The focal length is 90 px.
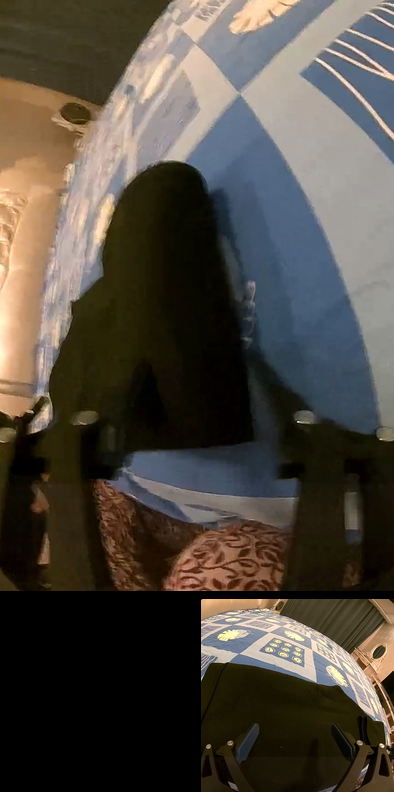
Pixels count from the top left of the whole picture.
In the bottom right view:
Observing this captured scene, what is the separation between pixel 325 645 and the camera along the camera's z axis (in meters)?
0.658

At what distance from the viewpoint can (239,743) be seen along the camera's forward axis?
0.192 ft

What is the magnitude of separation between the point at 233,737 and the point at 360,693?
566 millimetres

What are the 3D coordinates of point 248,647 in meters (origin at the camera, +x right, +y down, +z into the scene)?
(-0.145, -0.144, 0.216)

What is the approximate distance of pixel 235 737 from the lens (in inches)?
3.45

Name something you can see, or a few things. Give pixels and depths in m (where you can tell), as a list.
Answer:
- oval mirror [378, 651]
- blue patterned bed sheet [289, 633]: 0.447 m

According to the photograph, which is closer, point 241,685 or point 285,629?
point 241,685

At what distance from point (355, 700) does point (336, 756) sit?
0.290 meters

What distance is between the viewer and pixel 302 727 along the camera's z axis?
14.2 cm

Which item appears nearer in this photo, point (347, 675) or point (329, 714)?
point (329, 714)

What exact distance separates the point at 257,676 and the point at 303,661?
18.8cm

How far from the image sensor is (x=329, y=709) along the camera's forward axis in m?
0.194

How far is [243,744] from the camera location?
0.060 metres

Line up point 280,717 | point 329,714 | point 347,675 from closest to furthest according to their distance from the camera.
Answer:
point 280,717 < point 329,714 < point 347,675

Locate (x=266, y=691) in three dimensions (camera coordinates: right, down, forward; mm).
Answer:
(-53, -7, 151)

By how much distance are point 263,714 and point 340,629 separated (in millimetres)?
3273

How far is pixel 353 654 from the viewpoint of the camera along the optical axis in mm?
2439

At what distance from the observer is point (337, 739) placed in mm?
89
